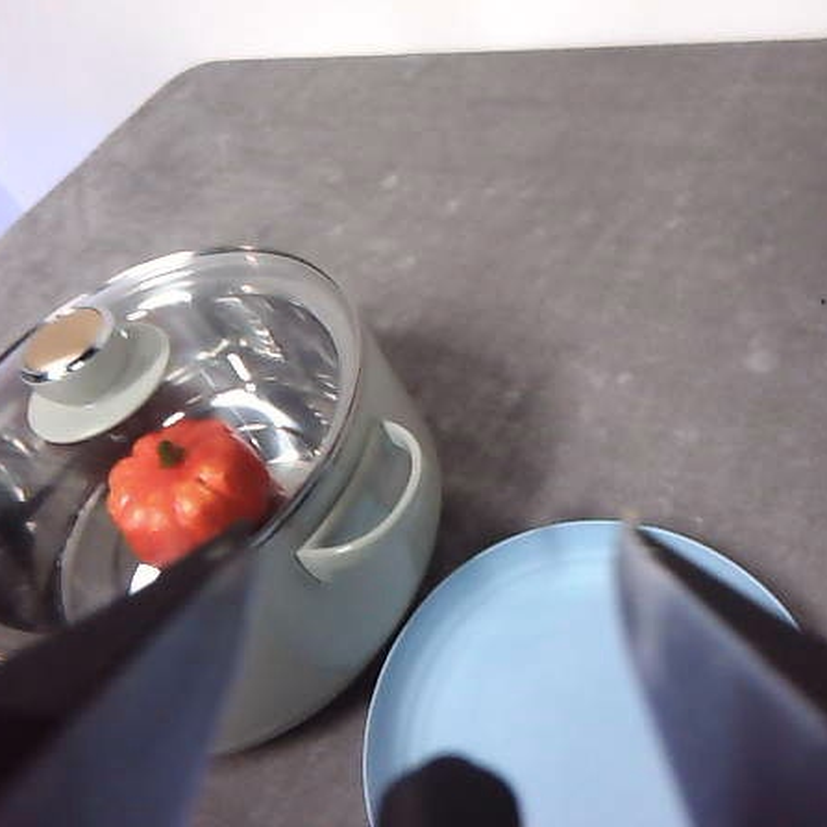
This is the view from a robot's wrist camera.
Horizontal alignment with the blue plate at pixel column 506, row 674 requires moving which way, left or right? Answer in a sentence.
To bring the tool in line with the blue plate, nudge it right.
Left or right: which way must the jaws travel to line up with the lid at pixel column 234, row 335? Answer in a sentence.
To line up with the lid, the gripper must shift left.
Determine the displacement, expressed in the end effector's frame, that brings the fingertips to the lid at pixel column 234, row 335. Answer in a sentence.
Go 11.5 cm to the left, 7.6 cm down and 34.0 cm forward.
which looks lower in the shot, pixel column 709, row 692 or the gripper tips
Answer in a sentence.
In the shot, pixel column 709, row 692 appears lower than the gripper tips.
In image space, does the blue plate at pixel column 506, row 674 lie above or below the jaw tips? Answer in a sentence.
In the picture, the blue plate at pixel column 506, row 674 is below the jaw tips.
